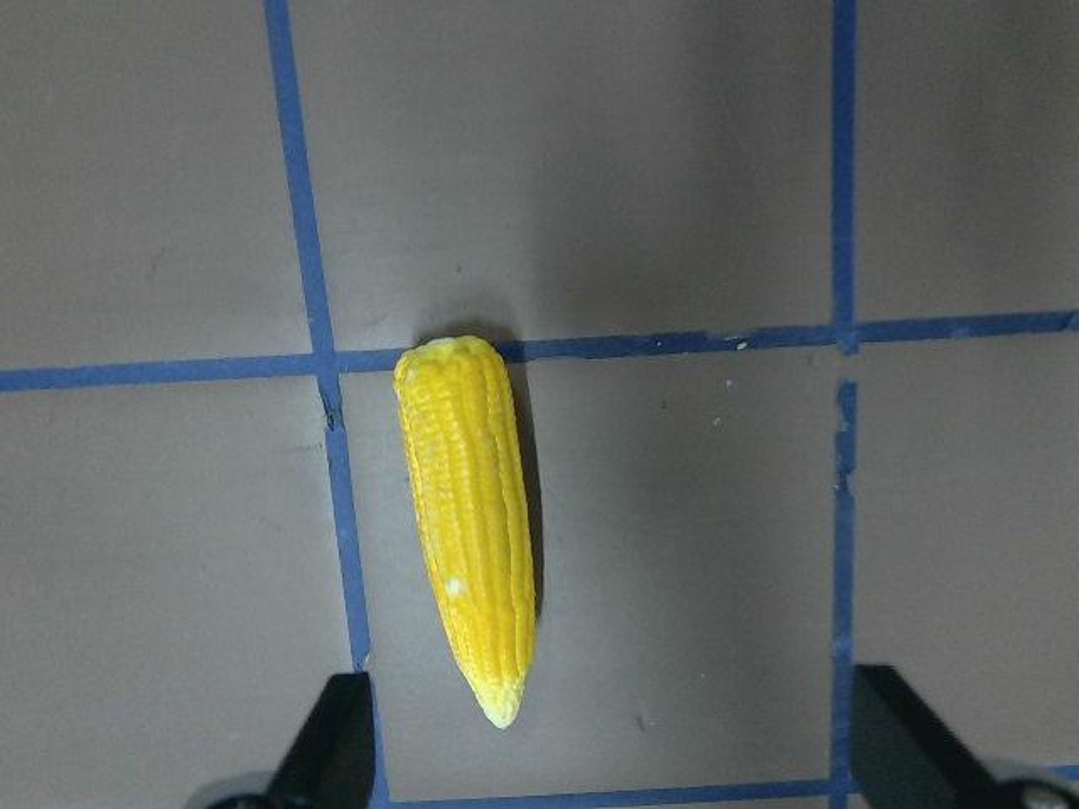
I'd like to know the width of the corn. Answer in a sentence. That'd be about 4.9 centimetres.
In this picture, how far from the camera is the corn? Tell me briefly. Roughly 33.5 centimetres.
